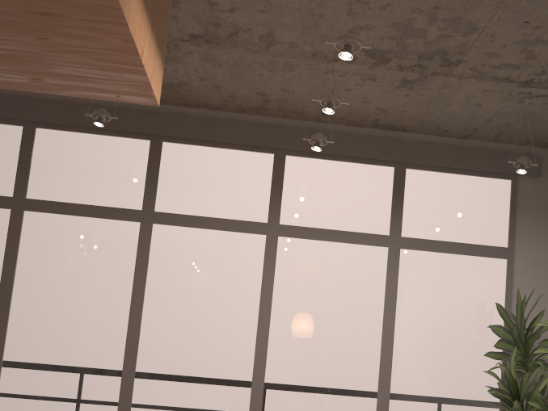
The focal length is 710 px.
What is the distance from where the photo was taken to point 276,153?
600cm

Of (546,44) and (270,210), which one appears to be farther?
(270,210)

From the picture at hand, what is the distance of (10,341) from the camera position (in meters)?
5.64

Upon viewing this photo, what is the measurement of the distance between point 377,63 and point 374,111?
928mm

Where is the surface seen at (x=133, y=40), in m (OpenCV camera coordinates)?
(-0.55, -0.65, 2.94)

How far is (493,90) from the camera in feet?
16.4

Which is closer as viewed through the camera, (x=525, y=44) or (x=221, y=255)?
(x=525, y=44)

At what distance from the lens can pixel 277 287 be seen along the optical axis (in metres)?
5.78

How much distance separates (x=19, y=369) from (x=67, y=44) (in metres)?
3.39

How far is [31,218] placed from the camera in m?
5.84

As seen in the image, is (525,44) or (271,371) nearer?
(525,44)

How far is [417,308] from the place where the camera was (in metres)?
5.78

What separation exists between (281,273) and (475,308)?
1640 millimetres

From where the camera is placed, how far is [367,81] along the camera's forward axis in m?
5.11

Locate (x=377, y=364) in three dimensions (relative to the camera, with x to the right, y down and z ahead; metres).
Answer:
(0.84, 1.29, 5.68)

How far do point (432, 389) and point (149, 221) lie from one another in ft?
8.77

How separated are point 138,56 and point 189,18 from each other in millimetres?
1454

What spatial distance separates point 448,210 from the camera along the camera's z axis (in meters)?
5.96

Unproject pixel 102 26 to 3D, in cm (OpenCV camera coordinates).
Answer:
(-65, -68, 284)

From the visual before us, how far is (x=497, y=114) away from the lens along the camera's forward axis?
214 inches

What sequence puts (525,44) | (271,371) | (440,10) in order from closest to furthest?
(440,10) → (525,44) → (271,371)

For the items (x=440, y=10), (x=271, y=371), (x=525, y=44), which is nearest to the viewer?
(x=440, y=10)

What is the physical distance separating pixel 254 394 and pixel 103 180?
212 centimetres
